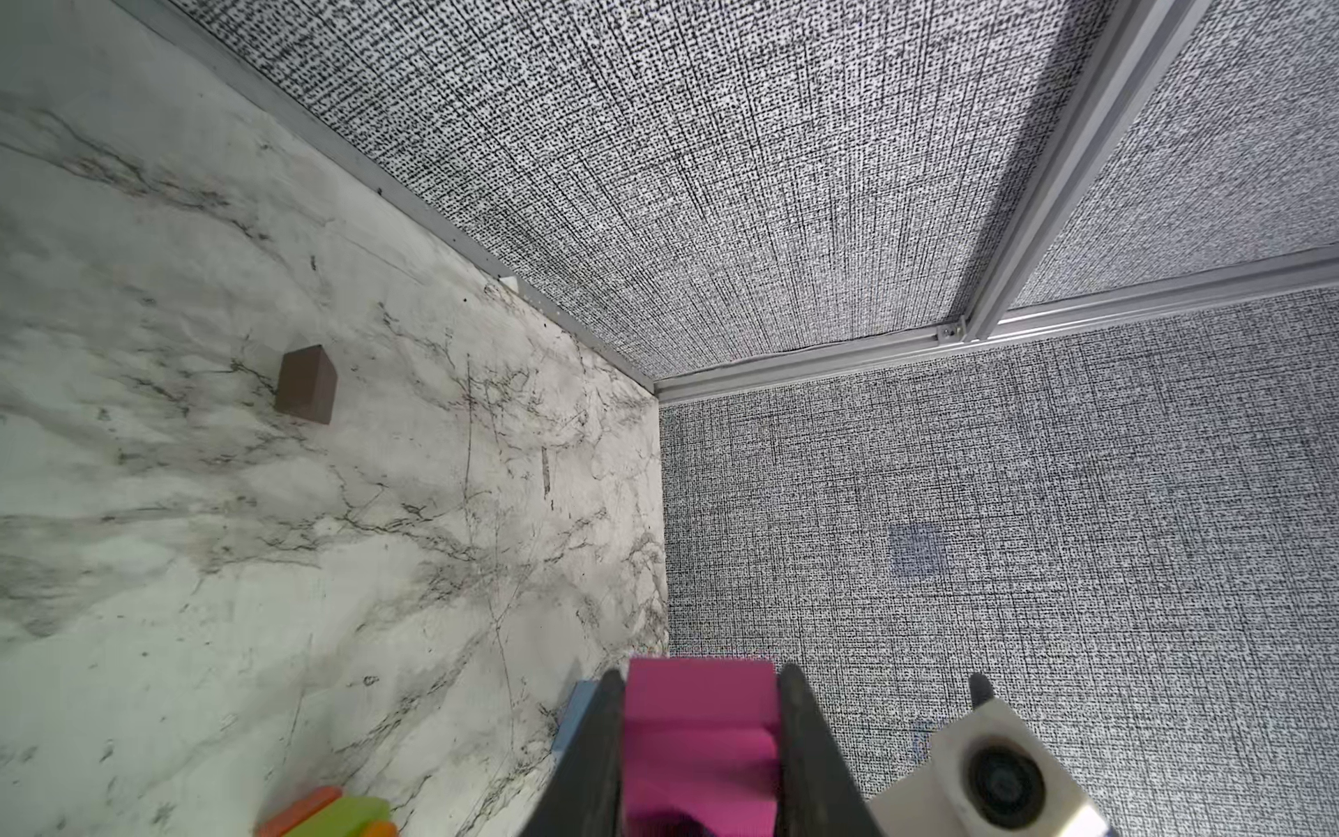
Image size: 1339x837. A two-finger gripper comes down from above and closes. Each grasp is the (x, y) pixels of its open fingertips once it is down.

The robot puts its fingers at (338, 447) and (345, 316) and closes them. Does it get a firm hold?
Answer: No

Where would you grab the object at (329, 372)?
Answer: [[294, 443], [320, 337]]

